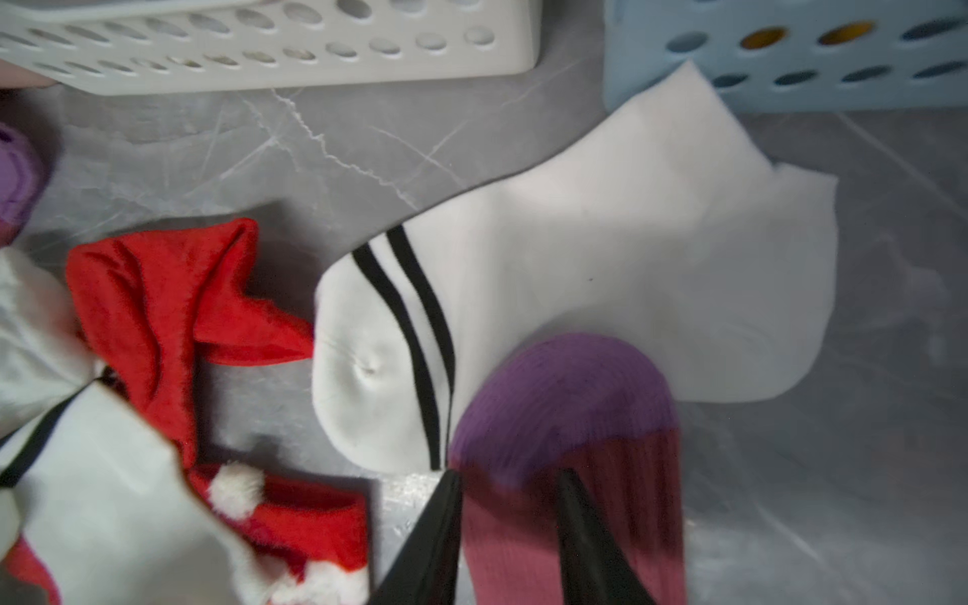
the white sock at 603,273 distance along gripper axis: 4.1cm
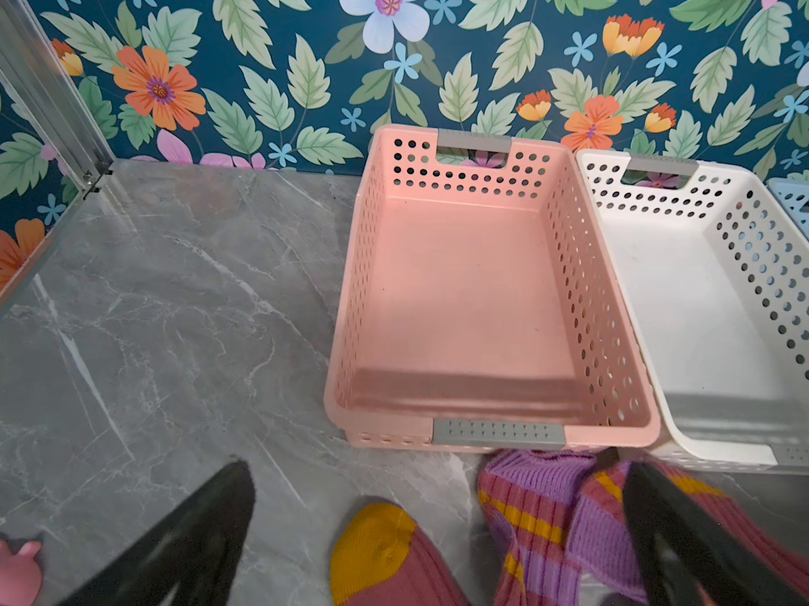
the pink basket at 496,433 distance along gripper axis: 9.7cm
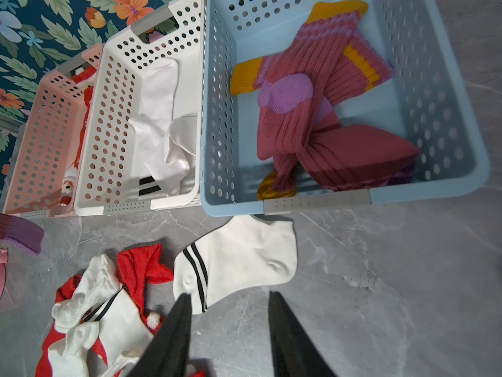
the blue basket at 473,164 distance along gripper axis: 6.6cm
